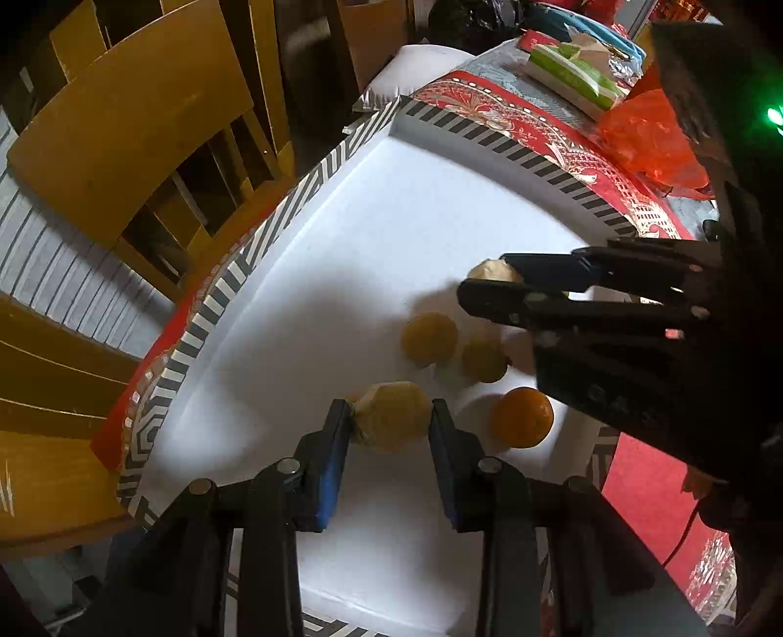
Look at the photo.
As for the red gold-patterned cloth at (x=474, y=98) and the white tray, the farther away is the red gold-patterned cloth.
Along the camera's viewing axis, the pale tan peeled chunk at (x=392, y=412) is 4.2 inches out.
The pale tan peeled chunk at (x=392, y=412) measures 1.1 inches across.
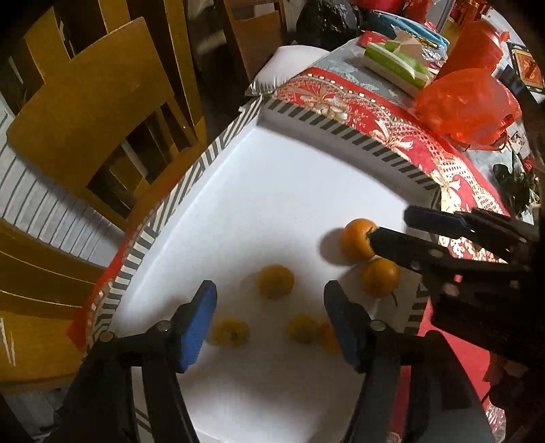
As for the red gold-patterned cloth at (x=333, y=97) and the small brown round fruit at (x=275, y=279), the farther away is the red gold-patterned cloth.
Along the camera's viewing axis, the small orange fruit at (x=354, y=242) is 6.0 inches out.
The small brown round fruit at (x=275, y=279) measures 1.0 inches across.
